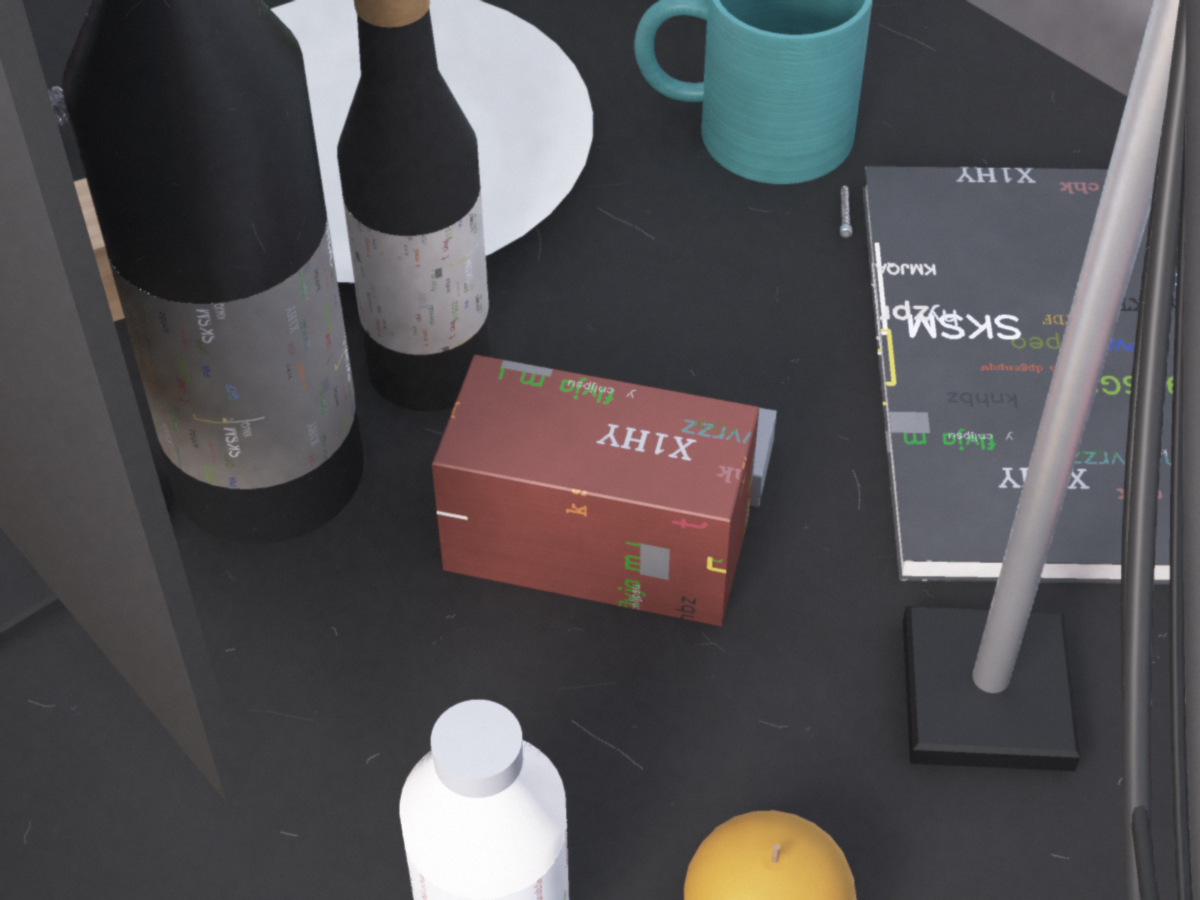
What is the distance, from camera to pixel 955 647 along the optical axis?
818 millimetres

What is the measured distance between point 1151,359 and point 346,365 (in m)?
0.390

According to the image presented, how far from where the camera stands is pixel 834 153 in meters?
1.014

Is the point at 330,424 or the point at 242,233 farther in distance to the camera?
the point at 330,424

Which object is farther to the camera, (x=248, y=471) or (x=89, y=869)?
(x=248, y=471)

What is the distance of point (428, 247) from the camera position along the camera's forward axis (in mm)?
837

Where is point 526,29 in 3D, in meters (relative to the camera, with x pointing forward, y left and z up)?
(1.059, 0.040, 0.228)

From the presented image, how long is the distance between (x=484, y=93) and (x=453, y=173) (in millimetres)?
249

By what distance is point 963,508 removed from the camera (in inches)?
33.99

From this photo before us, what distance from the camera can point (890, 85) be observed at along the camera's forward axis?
1.066m

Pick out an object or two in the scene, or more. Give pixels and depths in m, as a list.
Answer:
- mug (770, 81): 0.966 m
- bolt (845, 213): 0.996 m

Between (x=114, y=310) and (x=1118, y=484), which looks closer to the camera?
(x=1118, y=484)

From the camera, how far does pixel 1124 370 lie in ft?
3.001

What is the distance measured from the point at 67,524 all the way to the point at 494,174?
44.8 cm

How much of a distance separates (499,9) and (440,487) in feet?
1.186

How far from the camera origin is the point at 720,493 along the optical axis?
792 millimetres

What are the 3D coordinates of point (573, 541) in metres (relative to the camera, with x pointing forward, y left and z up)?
(0.820, 0.011, -0.038)

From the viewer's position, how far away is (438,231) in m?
0.832
